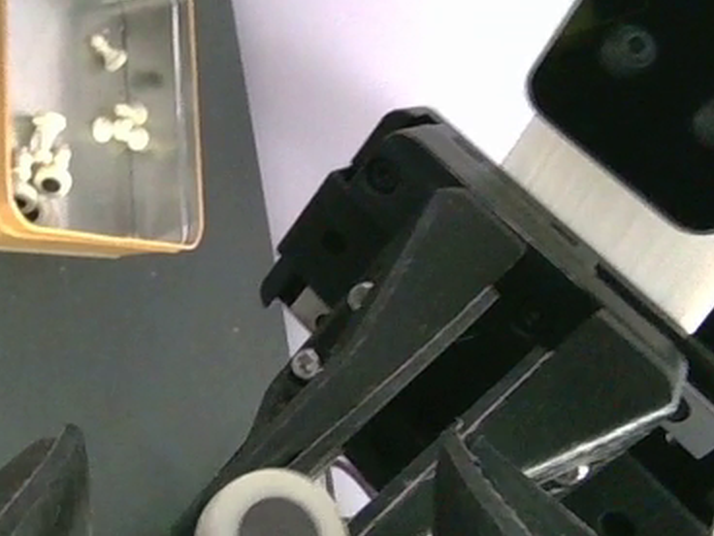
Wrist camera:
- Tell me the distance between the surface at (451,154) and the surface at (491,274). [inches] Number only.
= 1.3
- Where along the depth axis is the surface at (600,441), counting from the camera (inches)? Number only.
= 4.9
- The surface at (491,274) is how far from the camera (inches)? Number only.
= 5.3
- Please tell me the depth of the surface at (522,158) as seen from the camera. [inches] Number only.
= 6.5
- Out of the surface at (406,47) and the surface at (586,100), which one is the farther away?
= surface at (406,47)
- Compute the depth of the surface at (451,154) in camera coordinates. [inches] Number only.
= 6.2
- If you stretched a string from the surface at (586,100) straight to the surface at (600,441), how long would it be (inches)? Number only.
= 2.2
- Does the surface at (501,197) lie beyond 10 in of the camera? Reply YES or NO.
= NO
